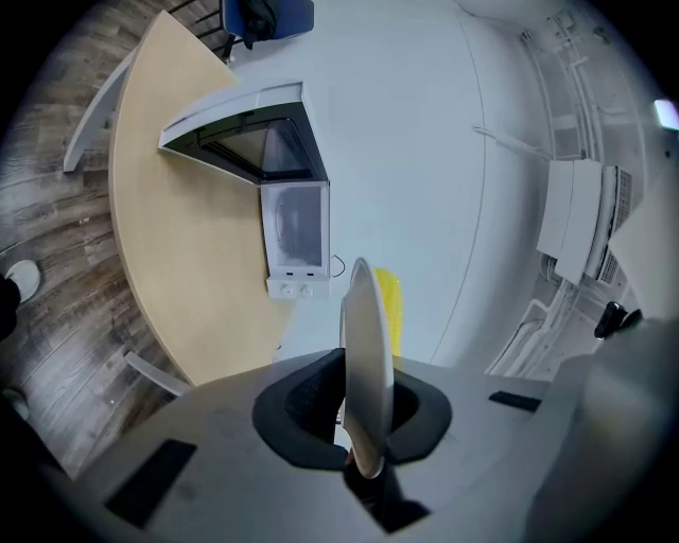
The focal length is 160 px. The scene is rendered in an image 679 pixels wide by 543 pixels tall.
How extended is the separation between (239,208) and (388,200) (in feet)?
2.747

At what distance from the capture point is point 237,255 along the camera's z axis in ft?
1.270

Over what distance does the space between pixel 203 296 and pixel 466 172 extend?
1.458 meters

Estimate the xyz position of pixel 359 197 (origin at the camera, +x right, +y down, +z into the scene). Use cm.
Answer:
(10.5, -44.0, 92.5)

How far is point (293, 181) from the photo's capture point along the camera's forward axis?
429mm

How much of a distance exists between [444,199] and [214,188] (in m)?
1.190

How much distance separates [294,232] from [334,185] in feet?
1.741

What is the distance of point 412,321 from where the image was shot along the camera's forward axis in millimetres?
1320

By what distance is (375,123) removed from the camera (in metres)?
0.741

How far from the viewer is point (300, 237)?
0.548m

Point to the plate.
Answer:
(365, 349)

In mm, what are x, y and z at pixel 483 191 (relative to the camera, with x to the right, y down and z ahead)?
(1028, -572, 871)

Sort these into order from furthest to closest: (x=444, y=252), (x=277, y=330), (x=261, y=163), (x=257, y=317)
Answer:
(x=444, y=252) → (x=277, y=330) → (x=257, y=317) → (x=261, y=163)

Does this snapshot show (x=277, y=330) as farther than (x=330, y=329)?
No

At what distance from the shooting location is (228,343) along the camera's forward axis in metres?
0.342

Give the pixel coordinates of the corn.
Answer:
(389, 307)

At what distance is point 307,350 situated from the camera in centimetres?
141.5

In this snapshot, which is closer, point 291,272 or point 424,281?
point 291,272

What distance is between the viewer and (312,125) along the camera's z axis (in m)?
0.179
